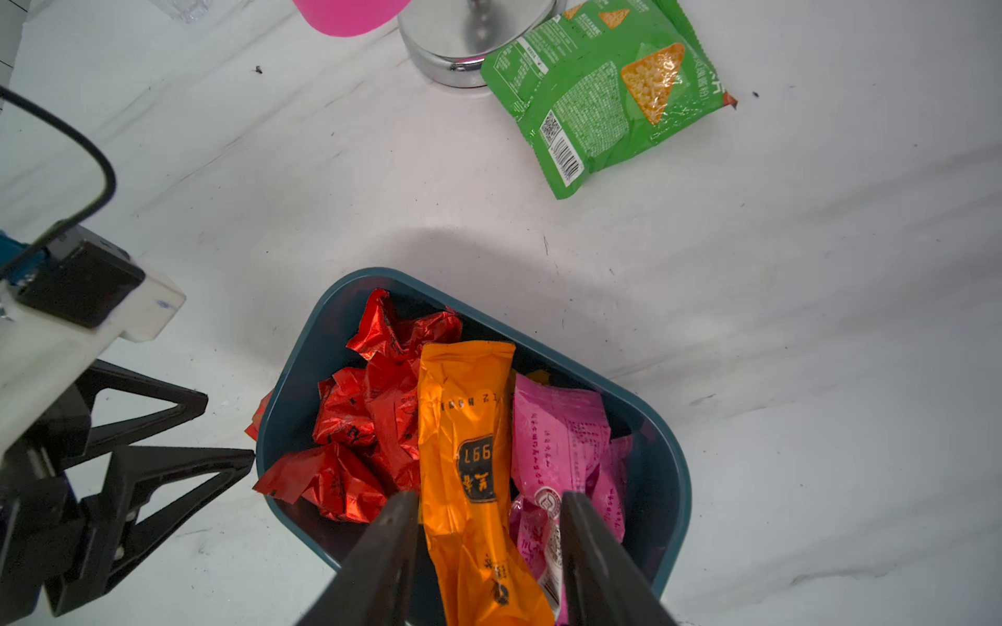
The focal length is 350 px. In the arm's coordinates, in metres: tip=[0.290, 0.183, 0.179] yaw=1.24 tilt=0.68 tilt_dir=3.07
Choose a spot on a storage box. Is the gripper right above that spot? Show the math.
Storage box: at (288, 379)
Going straight down, the gripper lands at: (525, 459)
Error right in the image ≈ -0.154 m
Error up in the image ≈ 0.035 m
Image right, in the arm's axes = (cos(yaw), sin(yaw)) = (cos(1.24), sin(1.24)) = (0.325, 0.946)
Image up, in the arm's axes = (-sin(yaw), cos(yaw)) = (-0.946, 0.325)
Move = error right * image right + error up * image up = -0.154 * (0.325, 0.946) + 0.035 * (-0.946, 0.325) = (-0.083, -0.134) m
New position = tip + move = (0.290, 0.183) + (-0.083, -0.134) = (0.207, 0.049) m
Distance to move = sqrt((-0.083)^2 + (-0.134)^2) = 0.158 m
Lined up (within 0.02 m)? 0.158 >= 0.02, so no
